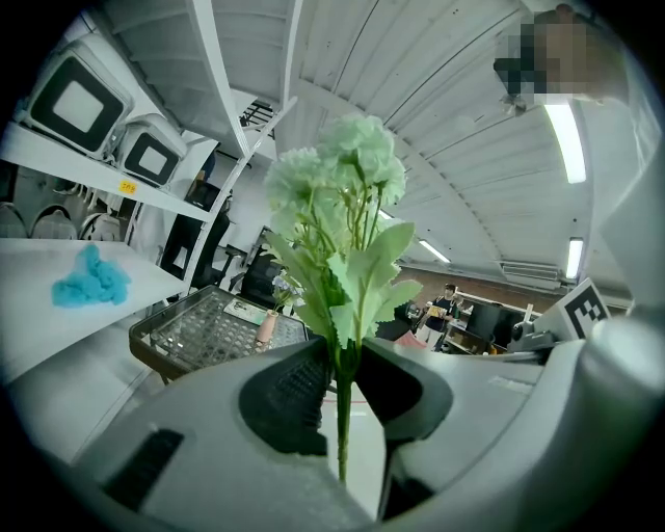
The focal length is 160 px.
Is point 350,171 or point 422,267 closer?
point 350,171

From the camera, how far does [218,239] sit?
103.6cm

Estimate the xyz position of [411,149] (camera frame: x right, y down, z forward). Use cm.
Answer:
(99.0, -150.1, 167.6)

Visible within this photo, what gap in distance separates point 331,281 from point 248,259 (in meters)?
4.406

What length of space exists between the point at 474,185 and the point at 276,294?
9.148ft

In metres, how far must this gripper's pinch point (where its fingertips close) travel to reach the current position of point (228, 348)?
0.571

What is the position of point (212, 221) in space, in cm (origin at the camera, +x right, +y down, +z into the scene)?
(-71.0, -23.6, 74.4)

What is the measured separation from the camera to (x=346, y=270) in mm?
86

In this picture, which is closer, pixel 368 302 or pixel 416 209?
pixel 368 302

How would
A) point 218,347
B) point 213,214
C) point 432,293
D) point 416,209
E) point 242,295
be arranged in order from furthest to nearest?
point 432,293, point 416,209, point 242,295, point 213,214, point 218,347

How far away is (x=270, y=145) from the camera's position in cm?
300.5

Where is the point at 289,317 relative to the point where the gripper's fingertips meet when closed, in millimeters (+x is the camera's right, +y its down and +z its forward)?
(-311, 297, 843)

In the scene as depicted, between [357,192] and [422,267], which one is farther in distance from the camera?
[422,267]

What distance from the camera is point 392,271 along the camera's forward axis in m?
0.094

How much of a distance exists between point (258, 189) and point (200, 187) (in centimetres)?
346.5

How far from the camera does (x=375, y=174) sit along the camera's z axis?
0.093 meters

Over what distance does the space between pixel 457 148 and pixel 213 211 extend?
8.214ft

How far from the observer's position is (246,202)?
368.3cm

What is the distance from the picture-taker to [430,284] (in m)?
4.741

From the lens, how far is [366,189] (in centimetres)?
9.6

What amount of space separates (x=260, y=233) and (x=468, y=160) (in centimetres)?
450.9

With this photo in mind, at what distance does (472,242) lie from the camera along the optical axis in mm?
2898

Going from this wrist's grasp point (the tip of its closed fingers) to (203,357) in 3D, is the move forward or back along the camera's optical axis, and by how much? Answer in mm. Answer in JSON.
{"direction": "forward", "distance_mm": 235}

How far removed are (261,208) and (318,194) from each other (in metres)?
4.525

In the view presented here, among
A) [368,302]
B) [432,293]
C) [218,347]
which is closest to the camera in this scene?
[368,302]

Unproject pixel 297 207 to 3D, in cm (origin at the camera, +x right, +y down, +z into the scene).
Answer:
(-2.5, -3.6, 9.7)

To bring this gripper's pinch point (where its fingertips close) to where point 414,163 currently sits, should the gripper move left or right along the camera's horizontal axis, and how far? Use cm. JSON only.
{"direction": "right", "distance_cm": 102.3}
